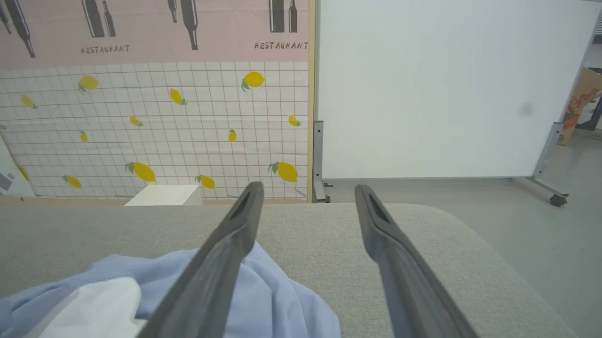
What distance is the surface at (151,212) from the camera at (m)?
0.427 metres
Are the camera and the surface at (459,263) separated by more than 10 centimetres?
Yes
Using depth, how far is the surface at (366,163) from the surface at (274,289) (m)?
0.939 metres
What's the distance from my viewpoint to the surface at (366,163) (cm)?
111.8 centimetres
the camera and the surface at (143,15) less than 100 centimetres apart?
Yes
